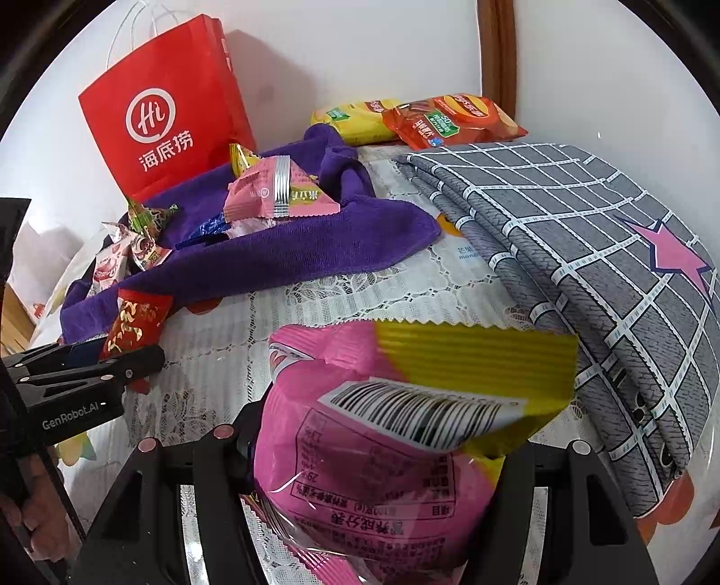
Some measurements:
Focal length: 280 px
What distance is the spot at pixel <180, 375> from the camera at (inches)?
5.6in
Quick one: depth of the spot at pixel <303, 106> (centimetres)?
38.3cm
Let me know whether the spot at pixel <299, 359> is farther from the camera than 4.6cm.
yes
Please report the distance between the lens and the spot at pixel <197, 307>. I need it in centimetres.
17.7cm
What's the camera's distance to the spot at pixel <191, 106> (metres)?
0.241m
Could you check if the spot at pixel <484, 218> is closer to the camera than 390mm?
yes
